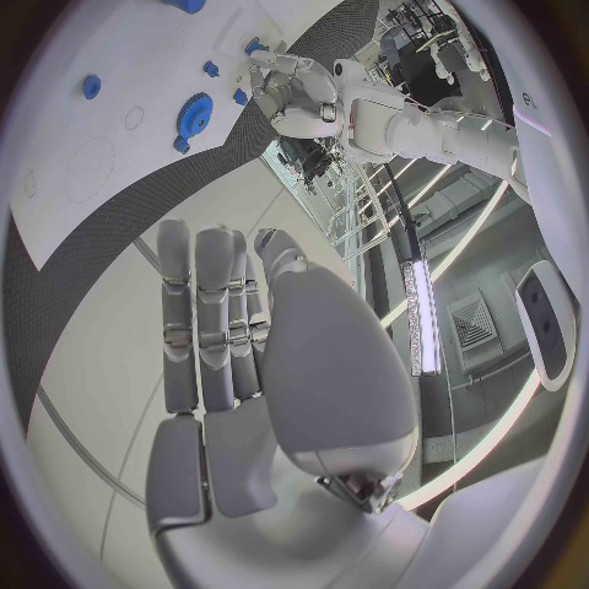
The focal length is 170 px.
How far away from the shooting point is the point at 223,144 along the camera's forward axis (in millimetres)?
330

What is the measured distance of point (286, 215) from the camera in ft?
4.748

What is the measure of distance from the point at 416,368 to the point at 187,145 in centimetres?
77.6

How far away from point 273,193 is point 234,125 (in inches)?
46.33

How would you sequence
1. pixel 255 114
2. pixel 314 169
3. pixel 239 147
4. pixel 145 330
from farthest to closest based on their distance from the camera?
pixel 314 169 > pixel 145 330 > pixel 239 147 > pixel 255 114

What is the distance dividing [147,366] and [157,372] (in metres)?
0.081

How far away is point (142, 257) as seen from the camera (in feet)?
2.966

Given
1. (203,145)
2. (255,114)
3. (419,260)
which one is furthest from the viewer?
(419,260)

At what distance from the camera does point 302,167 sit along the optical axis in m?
1.965

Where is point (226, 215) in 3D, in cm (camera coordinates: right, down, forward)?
(-50.7, -51.3, 122.0)

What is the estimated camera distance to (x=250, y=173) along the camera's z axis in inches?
49.70

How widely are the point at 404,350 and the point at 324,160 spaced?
8.353 ft

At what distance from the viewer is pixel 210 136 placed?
0.834 ft

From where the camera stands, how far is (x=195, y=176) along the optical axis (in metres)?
0.338

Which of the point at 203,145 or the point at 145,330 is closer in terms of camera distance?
the point at 203,145

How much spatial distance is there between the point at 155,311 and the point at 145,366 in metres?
0.326

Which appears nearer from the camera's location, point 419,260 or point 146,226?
point 146,226

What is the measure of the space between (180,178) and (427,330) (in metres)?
0.827

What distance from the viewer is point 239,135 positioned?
0.358 metres

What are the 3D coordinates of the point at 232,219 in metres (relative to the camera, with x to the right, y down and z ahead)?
(-0.464, -0.496, 1.252)

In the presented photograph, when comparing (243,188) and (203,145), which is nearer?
(203,145)

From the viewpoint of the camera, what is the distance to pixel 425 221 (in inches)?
119.96

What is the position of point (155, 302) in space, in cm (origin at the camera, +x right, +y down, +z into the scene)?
(-97.4, 4.2, 97.4)
